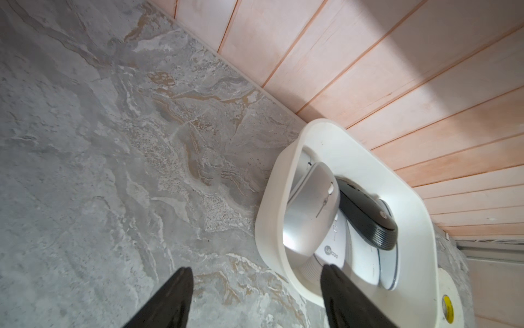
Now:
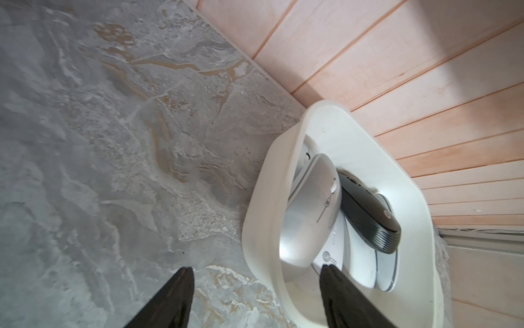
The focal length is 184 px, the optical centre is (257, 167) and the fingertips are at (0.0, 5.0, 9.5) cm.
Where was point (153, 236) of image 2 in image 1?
[186, 226]
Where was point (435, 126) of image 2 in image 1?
[429, 137]
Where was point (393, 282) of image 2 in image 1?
[395, 280]
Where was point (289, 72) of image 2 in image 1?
[293, 96]
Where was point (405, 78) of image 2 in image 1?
[393, 97]
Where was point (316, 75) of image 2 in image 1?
[316, 98]
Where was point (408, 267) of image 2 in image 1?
[410, 267]
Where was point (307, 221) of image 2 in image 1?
[308, 218]
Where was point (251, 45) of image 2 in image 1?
[260, 77]
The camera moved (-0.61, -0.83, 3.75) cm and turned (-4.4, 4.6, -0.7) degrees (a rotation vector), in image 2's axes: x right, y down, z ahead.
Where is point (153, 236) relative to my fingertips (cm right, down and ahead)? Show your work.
Match in image 1: (186, 226)
Lens distortion: small
With the camera's turn undone = (186, 226) rotated by (4.4, -4.6, 0.7) degrees = (170, 212)
Shift in y = 212 - 236 = -24 px
Pixels from centre = 212 - 167 = 45 px
Depth = (focal length · move down - pixels from centre · move ahead) / shift = (184 · (-0.83) - 45 · 3.75) / (-24) = (-152.72 - 168.75) / (-24) = -321.47 / (-24) = 13.4 cm
Right of the camera ≈ -7.6 cm
Down from the camera ≈ 4.7 cm
From the fingertips = (right, down, depth) - fingertips = (-7.6, 4.7, 13.4) - (0.0, 5.0, 9.5) = (-7.6, -0.3, 3.9) cm
If I closed now, would that point be between the fingertips? no
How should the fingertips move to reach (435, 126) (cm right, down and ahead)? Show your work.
Match in image 1: (429, 137)
Lens distortion: small
With the camera's turn undone = (429, 137) rotated by (4.4, -4.6, 0.7) degrees = (406, 127)
Shift in x = 406 - 435 = -29 px
Pixels from centre = 406 - 257 = 149 px
Depth = (focal length · move right - pixels from centre · move ahead) / shift = (184 · (-0.61) - 149 · 3.75) / (-29) = (-112.24 - 558.75) / (-29) = -670.99 / (-29) = 23.1 cm
Right of the camera ≈ 22.5 cm
Down from the camera ≈ -4.8 cm
From the fingertips = (right, down, depth) - fingertips = (22.5, -4.8, 23.1) - (0.0, 5.0, 9.5) = (22.5, -9.8, 13.6) cm
If I closed now, would that point be between the fingertips? no
